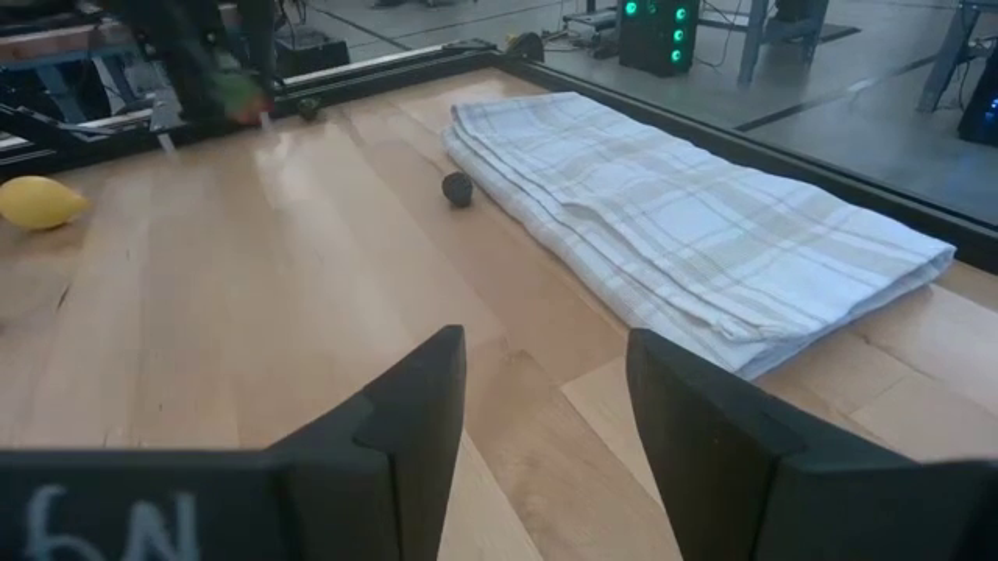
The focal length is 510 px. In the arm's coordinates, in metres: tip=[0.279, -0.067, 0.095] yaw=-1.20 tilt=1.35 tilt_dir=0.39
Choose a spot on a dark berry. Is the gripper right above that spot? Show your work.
Dark berry: pixel (456, 187)
Going straight down, the gripper lands: below the image
Gap right in the image ≈ -0.049 m
Gap up in the image ≈ 0.283 m
Image right, in the arm's axes = (cos(yaw), sin(yaw)) = (cos(-1.20), sin(-1.20)) = (0.362, -0.932)
Image up, in the arm's axes = (-sin(yaw), cos(yaw)) = (0.932, 0.362)
Move = gap right · image right + gap up · image up = -0.049 · (0.362, -0.932) + 0.283 · (0.932, 0.362) = (0.246, 0.148) m
Target = tip + move = (0.279, -0.067) + (0.246, 0.148) = (0.525, 0.081) m
Length of the move = √(0.246² + 0.148²) = 0.287 m
Lined up (within 0.02 m)? 0.287 ≥ 0.02, so no
